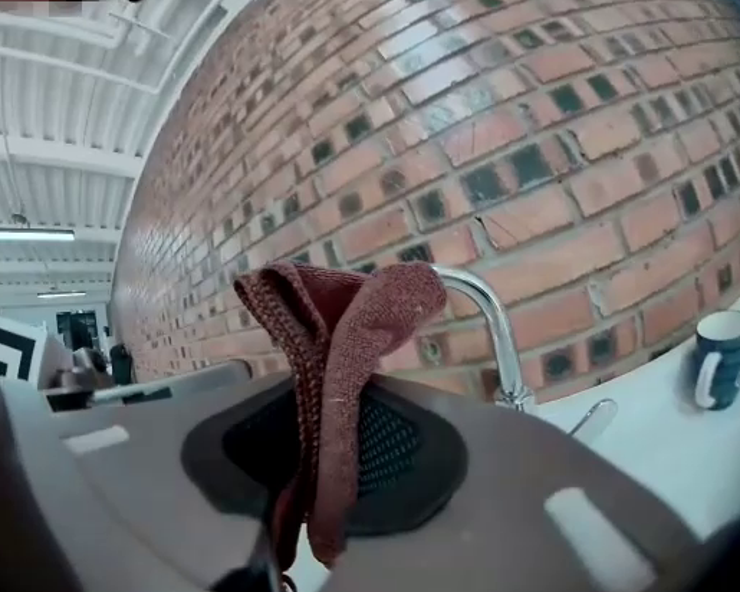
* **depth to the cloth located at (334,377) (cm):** 8.8
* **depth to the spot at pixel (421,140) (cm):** 26.3
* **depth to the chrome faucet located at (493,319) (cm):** 20.2
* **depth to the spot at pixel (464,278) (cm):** 20.3
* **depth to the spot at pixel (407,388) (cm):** 9.0
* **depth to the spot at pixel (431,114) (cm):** 24.9
